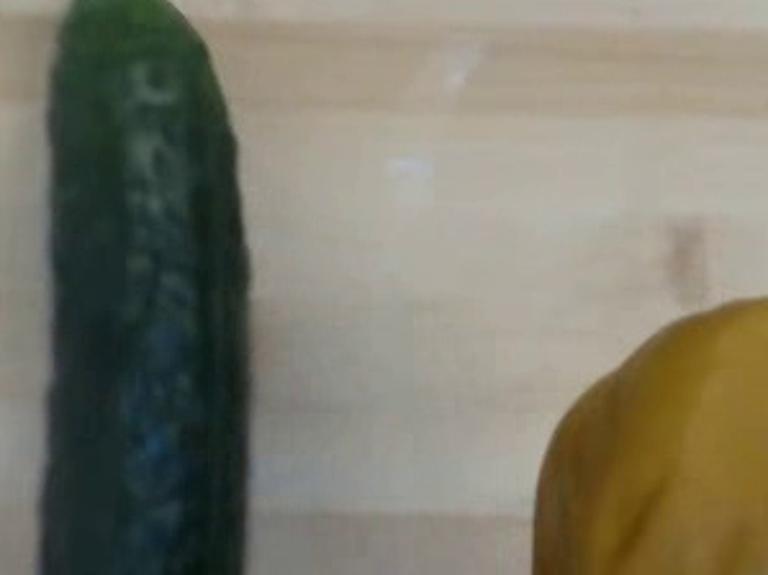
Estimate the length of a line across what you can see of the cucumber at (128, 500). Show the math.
Physical size ~ 3.7 cm
Edge pixels: (42, 497), (244, 506)
Apparent size = sqrt((244 - 42)**2 + (506 - 497)**2) = 202 px
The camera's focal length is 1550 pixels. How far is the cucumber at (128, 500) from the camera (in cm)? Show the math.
Distance from the camera = focal length * physical size / apparent size = 1550 * 3.7 / 202 = 28.4 cm
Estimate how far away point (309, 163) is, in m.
0.350
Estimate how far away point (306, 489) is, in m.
0.320
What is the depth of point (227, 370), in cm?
29.8
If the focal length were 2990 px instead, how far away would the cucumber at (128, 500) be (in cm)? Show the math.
Distance from the camera = focal length * physical size / apparent size = 2990 * 3.7 / 202 = 54.8 cm
